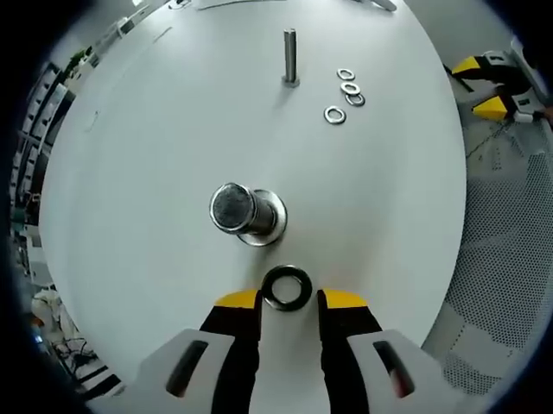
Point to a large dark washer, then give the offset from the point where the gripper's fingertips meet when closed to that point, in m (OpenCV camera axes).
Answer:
(287, 289), offset (0.003, 0.007, 0.001)

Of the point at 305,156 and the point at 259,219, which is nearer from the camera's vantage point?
the point at 259,219

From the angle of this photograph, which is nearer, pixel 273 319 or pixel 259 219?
pixel 259 219

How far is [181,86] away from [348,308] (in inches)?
10.09

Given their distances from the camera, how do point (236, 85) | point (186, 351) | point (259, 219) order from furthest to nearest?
1. point (236, 85)
2. point (259, 219)
3. point (186, 351)

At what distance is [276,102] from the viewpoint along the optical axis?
0.142 meters

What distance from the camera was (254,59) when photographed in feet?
0.492

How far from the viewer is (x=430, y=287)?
119 mm

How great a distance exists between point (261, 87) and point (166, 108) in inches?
4.34

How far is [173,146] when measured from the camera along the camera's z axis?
141 millimetres

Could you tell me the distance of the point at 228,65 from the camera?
5.92 inches

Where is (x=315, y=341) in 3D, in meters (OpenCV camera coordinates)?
(0.023, 0.107, 0.119)

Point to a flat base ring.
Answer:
(271, 222)

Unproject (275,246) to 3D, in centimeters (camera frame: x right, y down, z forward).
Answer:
(-0.9, 2.6, 12.9)

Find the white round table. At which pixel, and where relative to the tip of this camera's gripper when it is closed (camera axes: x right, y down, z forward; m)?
(155, 155), offset (-0.127, -0.104, 0.016)

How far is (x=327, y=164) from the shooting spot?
134mm

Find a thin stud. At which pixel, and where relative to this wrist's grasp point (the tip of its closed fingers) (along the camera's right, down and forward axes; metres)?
(289, 57), offset (0.005, -0.173, -0.016)

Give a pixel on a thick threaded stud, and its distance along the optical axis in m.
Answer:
(233,209), 0.065 m

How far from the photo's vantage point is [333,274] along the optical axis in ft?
0.411

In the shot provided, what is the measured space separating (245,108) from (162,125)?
9.4 centimetres

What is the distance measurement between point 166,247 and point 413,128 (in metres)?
0.255

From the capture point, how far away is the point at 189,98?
147 millimetres
